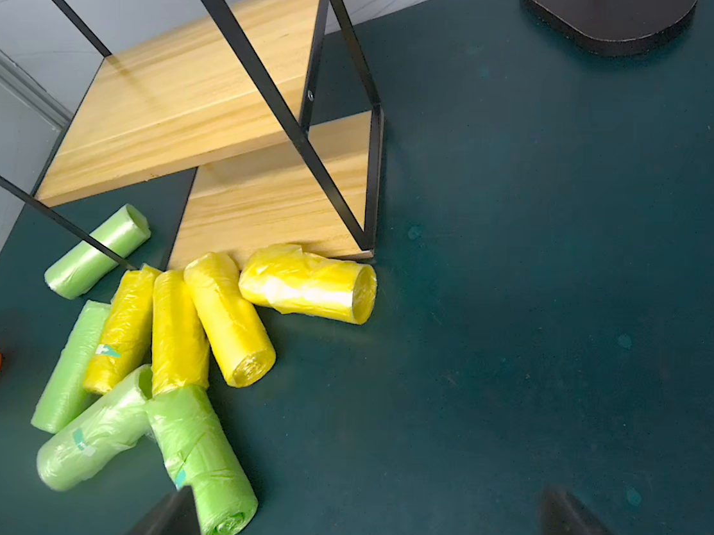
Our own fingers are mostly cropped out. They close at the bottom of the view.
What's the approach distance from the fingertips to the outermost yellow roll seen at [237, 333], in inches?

approximately 11.3 in

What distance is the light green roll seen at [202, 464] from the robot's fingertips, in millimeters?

approximately 315 mm

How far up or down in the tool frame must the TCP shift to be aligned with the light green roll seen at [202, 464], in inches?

down by 8.1 in

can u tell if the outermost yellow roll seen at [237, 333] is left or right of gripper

left

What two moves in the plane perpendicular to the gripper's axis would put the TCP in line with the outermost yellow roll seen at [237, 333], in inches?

left by 4.7 in, down by 5.7 in

